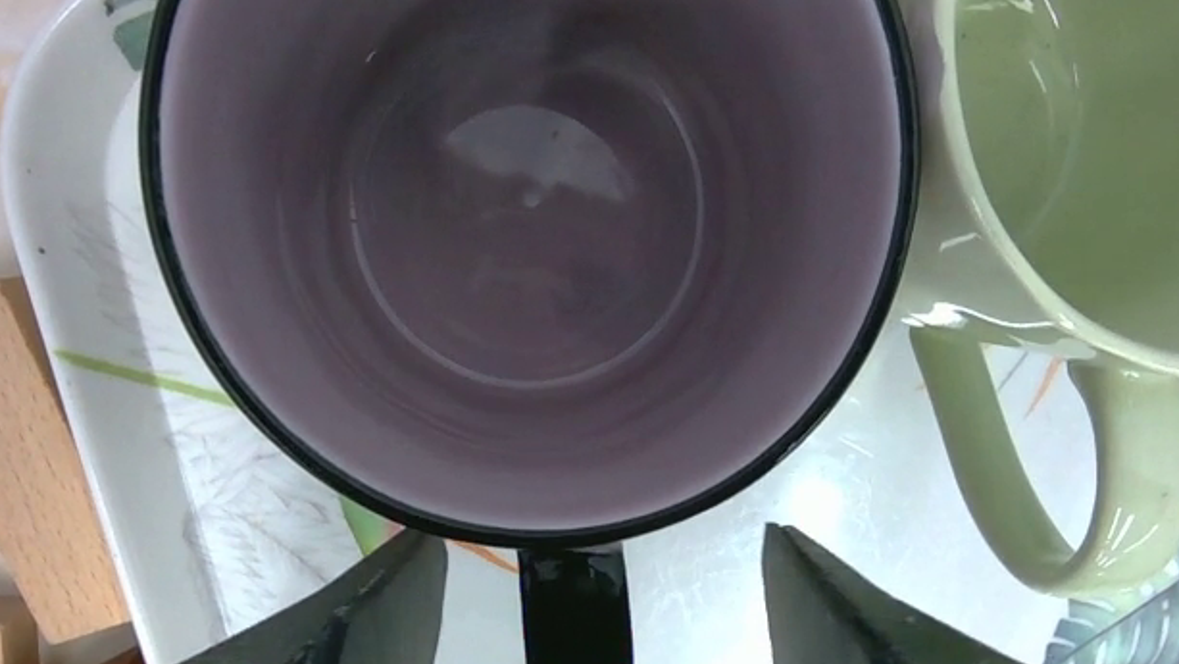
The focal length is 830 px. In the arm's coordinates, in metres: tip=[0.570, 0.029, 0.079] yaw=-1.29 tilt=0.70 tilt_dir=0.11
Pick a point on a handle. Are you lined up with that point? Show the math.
Handle: pixel (574, 582)
Going straight down, the gripper lands at: (602, 547)
Offset right in the image ~ -0.007 m
Offset up in the image ~ 0.000 m
Image right, in the arm's axes = (cos(yaw), sin(yaw)) = (cos(-1.29), sin(-1.29)) = (0.277, -0.961)
Image up, in the arm's axes = (-sin(yaw), cos(yaw)) = (0.961, 0.277)
Move = offset right * image right + offset up * image up = -0.007 * (0.277, -0.961) + 0.000 * (0.961, 0.277) = (-0.002, 0.007) m
New position = tip + move = (0.570, 0.029) + (-0.002, 0.007) = (0.568, 0.036) m
Length of the move = sqrt((-0.002)**2 + 0.007**2) = 0.007 m
Lined up (within 0.02 m)? 0.007 < 0.02, so yes
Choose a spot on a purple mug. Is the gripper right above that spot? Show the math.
Purple mug: pixel (535, 193)
Going straight down, the gripper lands at: (602, 547)
Offset right in the image ~ -0.010 m
Offset up in the image ~ 0.064 m
Image right, in the arm's axes = (cos(yaw), sin(yaw)) = (cos(-1.29), sin(-1.29)) = (0.277, -0.961)
Image up, in the arm's axes = (-sin(yaw), cos(yaw)) = (0.961, 0.277)
Move = offset right * image right + offset up * image up = -0.010 * (0.277, -0.961) + 0.064 * (0.961, 0.277) = (0.059, 0.027) m
New position = tip + move = (0.570, 0.029) + (0.059, 0.027) = (0.629, 0.056) m
Length of the move = sqrt(0.059**2 + 0.027**2) = 0.065 m
Lined up (within 0.02 m)? 0.065 >= 0.02, so no
